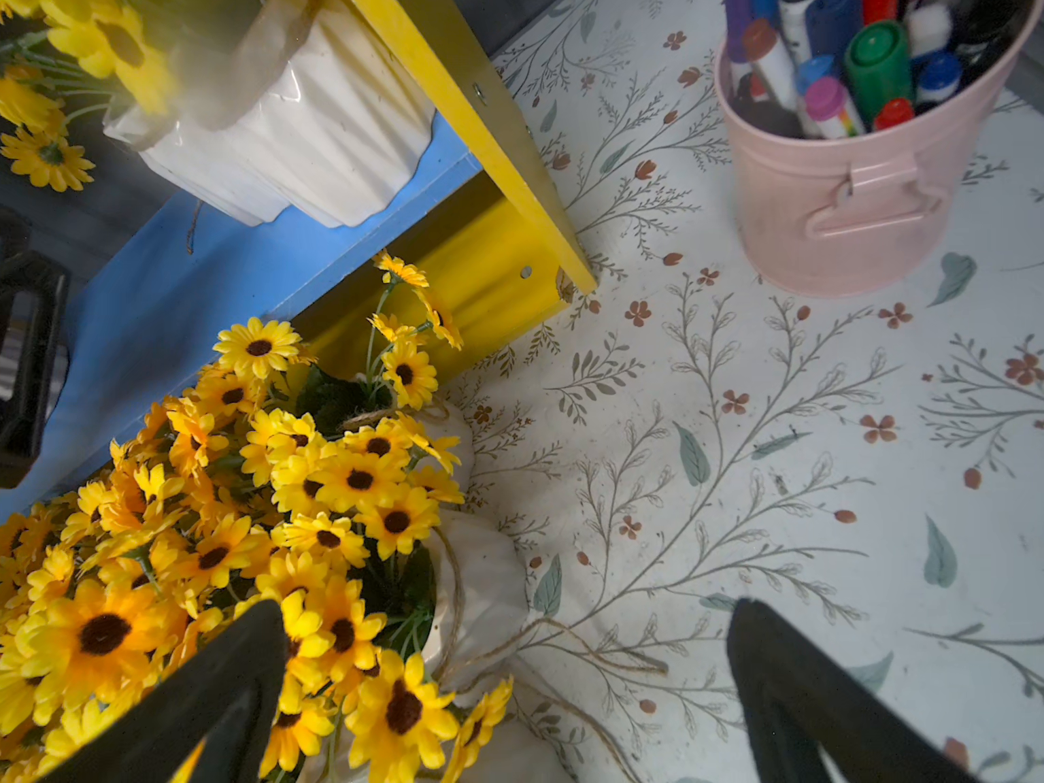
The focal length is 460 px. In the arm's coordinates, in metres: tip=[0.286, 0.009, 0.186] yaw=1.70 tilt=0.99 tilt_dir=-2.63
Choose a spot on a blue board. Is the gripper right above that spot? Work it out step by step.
Blue board: pixel (150, 313)
Spot straight below the gripper: (685, 606)
Gap right in the picture ≈ -0.330 m
Gap up in the picture ≈ 0.177 m
Picture right, in the arm's axes = (cos(yaw), sin(yaw)) = (cos(1.70), sin(1.70)) = (-0.129, 0.992)
Picture up, in the arm's axes = (-sin(yaw), cos(yaw)) = (-0.992, -0.129)
Move = gap right × picture right + gap up × picture up = -0.330 × (-0.129, 0.992) + 0.177 × (-0.992, -0.129) = (-0.133, -0.350) m
Target = tip + move = (0.286, 0.009) + (-0.133, -0.350) = (0.153, -0.341) m
Distance to move = √((-0.133)² + (-0.350)²) = 0.374 m
Lined up (within 0.02 m)? 0.374 ≥ 0.02, so no
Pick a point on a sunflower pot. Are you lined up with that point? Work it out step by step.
Sunflower pot: pixel (300, 121)
Spot straight below the gripper: (685, 606)
Gap right in the picture ≈ -0.091 m
Gap up in the picture ≈ 0.169 m
Picture right, in the arm's axes = (cos(yaw), sin(yaw)) = (cos(1.70), sin(1.70)) = (-0.129, 0.992)
Picture up, in the arm's axes = (-sin(yaw), cos(yaw)) = (-0.992, -0.129)
Move = gap right × picture right + gap up × picture up = -0.091 × (-0.129, 0.992) + 0.169 × (-0.992, -0.129) = (-0.156, -0.112) m
Target = tip + move = (0.286, 0.009) + (-0.156, -0.112) = (0.130, -0.103) m
Distance to move = √((-0.156)² + (-0.112)²) = 0.192 m
Lined up (within 0.02 m)? 0.192 ≥ 0.02, so no
